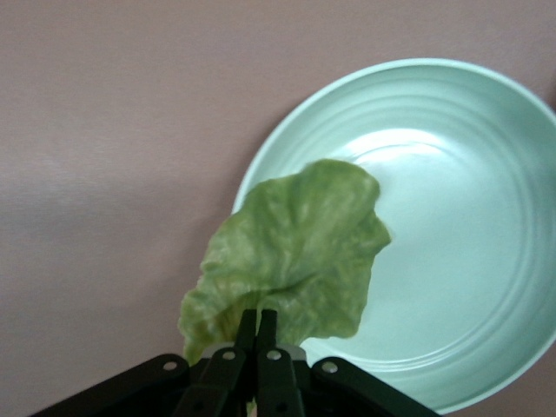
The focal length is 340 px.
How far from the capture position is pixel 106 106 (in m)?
0.18

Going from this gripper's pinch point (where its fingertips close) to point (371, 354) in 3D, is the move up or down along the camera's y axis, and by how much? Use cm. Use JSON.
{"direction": "down", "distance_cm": 2.4}

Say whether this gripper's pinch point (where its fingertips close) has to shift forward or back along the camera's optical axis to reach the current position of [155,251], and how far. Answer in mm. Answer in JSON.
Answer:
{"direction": "forward", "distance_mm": 32}

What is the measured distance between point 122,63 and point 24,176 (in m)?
0.08

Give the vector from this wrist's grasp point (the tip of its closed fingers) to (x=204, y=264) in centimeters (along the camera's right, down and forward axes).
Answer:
(-2.6, -3.7, -0.2)

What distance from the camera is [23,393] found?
0.675ft

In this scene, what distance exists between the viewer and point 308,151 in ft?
0.60

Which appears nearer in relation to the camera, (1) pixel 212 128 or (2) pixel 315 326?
(2) pixel 315 326

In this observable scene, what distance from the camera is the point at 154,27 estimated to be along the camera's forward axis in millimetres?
177

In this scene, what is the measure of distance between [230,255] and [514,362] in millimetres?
178

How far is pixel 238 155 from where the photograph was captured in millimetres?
190

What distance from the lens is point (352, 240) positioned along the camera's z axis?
0.17 metres

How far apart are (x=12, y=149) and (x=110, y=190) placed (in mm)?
56

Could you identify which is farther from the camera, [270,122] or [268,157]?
[270,122]

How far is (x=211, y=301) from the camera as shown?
158 millimetres

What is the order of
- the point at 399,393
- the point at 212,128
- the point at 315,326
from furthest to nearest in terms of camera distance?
the point at 212,128 > the point at 315,326 > the point at 399,393

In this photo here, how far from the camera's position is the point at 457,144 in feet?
0.62

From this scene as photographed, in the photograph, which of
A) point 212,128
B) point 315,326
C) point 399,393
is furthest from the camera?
point 212,128

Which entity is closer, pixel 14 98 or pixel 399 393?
pixel 399 393

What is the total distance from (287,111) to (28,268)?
175mm

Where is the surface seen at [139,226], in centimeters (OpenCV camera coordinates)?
(-8.1, 0.8, 19.3)

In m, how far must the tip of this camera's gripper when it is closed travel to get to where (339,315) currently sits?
0.04

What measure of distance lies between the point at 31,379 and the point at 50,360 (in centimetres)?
1.7

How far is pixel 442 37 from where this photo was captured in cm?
18.6

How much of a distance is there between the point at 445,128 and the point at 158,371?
180 mm

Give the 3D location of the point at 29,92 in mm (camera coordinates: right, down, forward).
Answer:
(-134, -64, 178)

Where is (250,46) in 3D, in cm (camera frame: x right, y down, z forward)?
(-1.6, -9.0, 18.1)
